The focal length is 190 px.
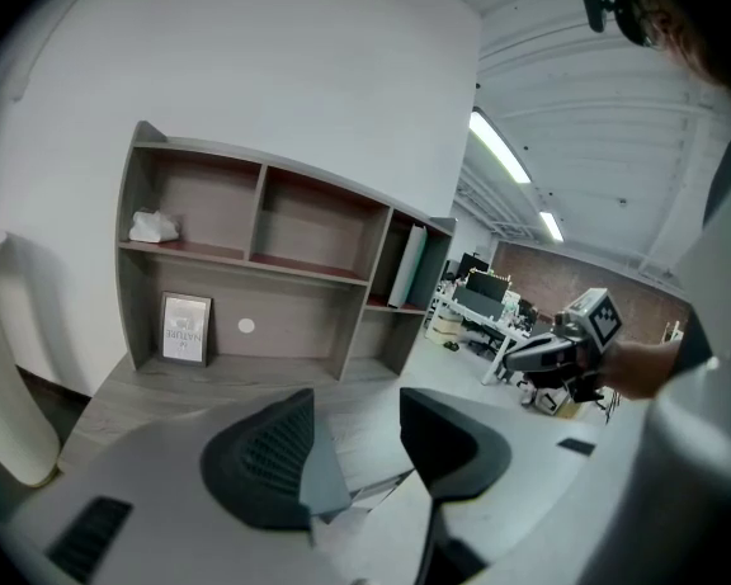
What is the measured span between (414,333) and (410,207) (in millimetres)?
449

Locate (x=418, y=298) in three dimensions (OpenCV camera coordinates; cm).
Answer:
(19.3, 2.3, 68.6)

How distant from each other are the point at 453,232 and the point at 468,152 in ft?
8.778

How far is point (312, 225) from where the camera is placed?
0.520m

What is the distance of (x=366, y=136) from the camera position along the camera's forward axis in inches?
18.92

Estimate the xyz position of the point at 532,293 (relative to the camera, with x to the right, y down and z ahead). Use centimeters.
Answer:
(420.1, 0.8, 397.3)

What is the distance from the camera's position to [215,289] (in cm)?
45.3

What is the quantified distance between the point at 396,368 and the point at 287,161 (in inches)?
30.97

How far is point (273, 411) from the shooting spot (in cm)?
6.4

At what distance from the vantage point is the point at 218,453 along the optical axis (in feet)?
0.117

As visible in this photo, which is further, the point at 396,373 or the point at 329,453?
the point at 396,373

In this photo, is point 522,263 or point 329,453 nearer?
point 329,453

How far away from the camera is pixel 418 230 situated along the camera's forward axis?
51.7cm

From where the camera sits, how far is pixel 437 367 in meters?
2.295

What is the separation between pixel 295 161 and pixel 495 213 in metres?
4.725

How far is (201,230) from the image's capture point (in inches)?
15.36

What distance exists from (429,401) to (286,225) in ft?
1.760

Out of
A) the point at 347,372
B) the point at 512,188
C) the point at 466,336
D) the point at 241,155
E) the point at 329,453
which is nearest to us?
the point at 241,155

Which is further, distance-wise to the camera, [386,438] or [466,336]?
[466,336]

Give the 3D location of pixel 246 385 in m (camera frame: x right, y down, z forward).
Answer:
(-0.327, 0.257, 0.441)

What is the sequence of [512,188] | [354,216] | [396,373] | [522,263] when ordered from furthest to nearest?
[522,263]
[512,188]
[396,373]
[354,216]

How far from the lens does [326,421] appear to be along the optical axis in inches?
16.60

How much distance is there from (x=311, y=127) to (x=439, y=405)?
628mm
